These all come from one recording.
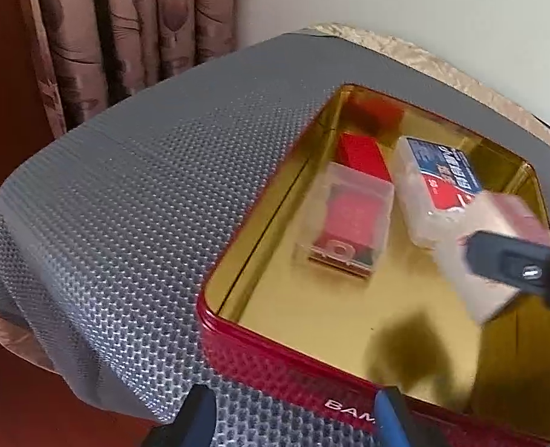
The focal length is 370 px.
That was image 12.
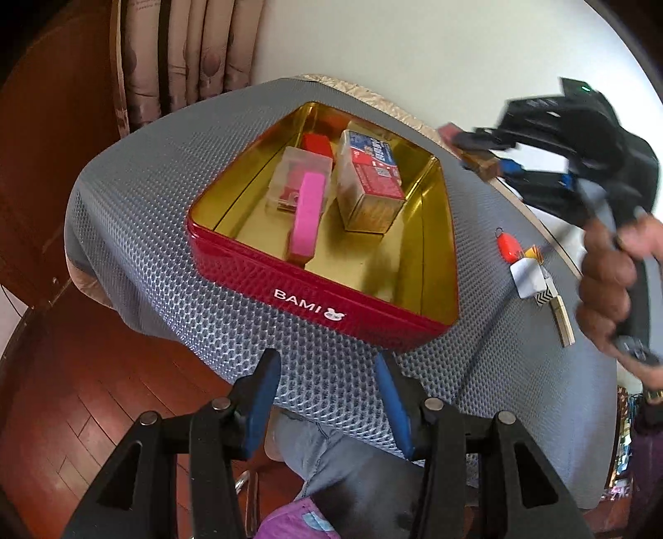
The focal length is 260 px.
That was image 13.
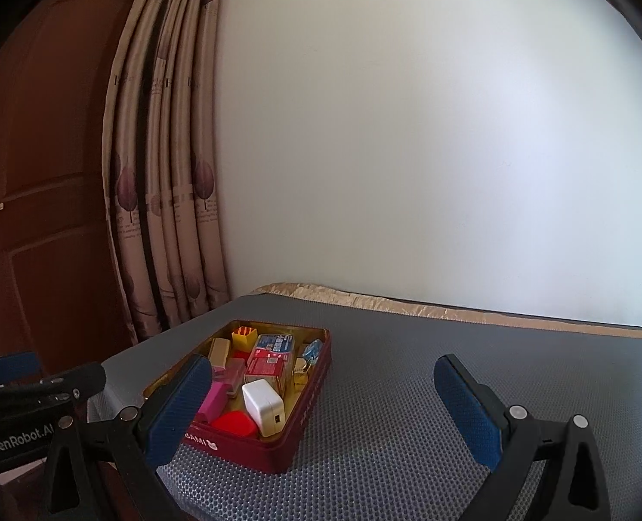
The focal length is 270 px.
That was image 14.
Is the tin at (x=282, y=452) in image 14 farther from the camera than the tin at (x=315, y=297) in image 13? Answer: Yes
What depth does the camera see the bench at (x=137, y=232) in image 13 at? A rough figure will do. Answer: 7 inches
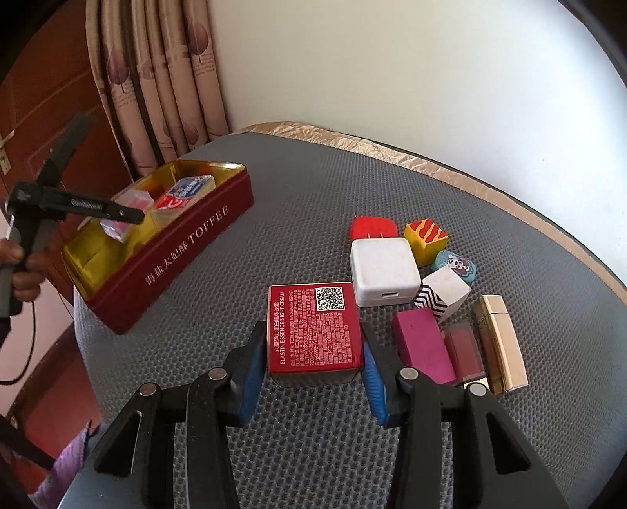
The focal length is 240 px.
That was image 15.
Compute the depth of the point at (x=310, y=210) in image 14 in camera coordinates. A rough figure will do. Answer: 30 inches
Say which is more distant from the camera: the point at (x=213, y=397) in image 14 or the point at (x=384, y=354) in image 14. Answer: The point at (x=384, y=354) in image 14
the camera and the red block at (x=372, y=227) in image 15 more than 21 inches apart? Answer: No
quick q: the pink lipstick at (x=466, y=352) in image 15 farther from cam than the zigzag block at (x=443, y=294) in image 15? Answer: No
